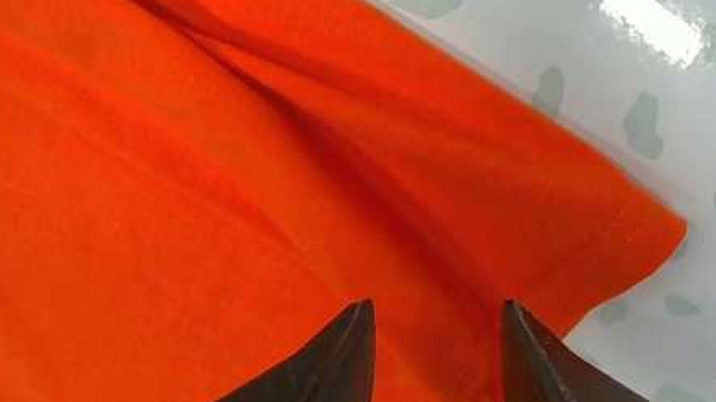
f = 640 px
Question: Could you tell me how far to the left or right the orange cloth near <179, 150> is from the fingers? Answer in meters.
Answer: Left: 0.078 m

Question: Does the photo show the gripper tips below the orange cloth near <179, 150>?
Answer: Yes

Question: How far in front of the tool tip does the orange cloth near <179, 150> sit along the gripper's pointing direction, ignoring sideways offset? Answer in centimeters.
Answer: 6.2 cm

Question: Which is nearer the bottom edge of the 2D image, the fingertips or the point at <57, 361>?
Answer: The point at <57, 361>

